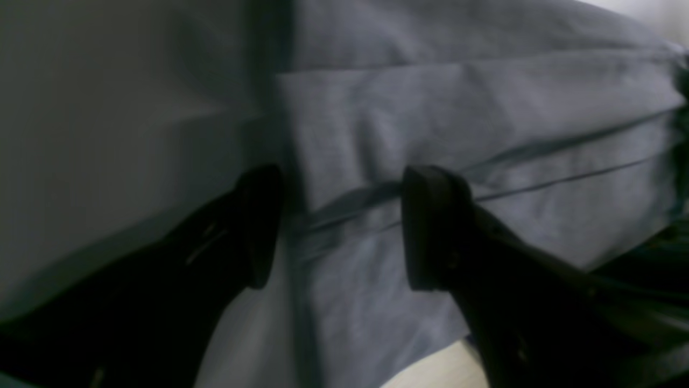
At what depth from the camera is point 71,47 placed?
0.092 meters

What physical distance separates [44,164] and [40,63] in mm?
31

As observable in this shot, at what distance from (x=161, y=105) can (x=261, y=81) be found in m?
0.037

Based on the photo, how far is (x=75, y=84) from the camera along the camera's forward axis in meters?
0.093

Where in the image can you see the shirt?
(457,108)

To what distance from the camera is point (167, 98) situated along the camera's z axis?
10.6 centimetres

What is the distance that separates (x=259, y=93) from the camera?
118mm

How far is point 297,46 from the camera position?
11.7 centimetres

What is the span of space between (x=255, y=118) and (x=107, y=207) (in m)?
0.060

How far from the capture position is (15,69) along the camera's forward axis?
0.087m

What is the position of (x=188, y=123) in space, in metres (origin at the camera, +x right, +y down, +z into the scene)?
(-0.061, -0.028, 0.110)

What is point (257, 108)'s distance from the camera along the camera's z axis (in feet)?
0.384

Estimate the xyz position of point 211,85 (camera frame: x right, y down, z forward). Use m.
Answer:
(-0.054, -0.044, 0.114)

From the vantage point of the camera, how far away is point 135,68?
0.100 metres
